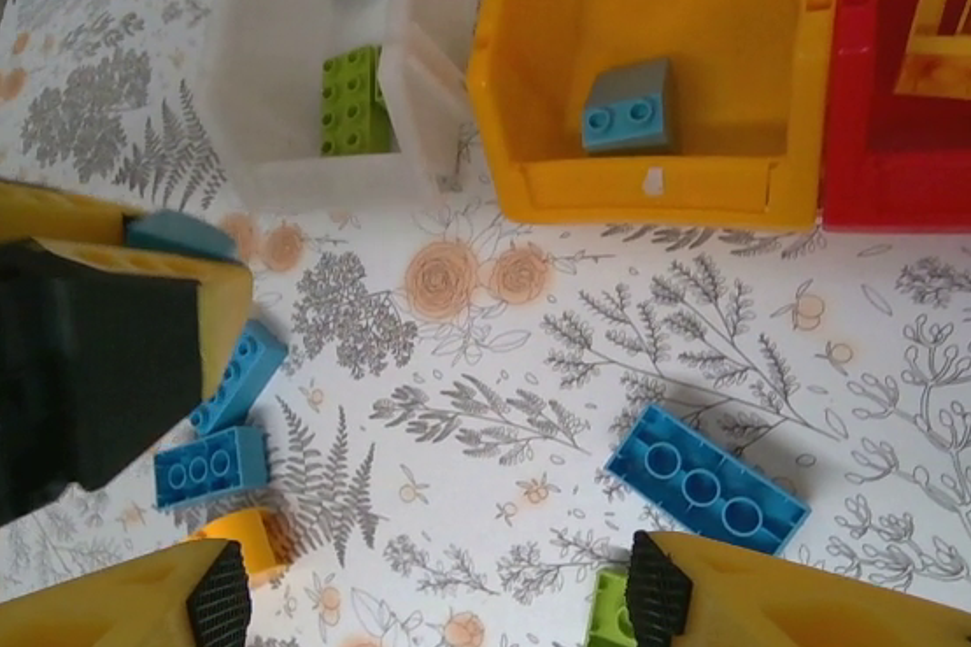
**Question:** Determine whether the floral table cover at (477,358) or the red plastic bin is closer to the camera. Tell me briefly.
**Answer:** The red plastic bin, by the look of it.

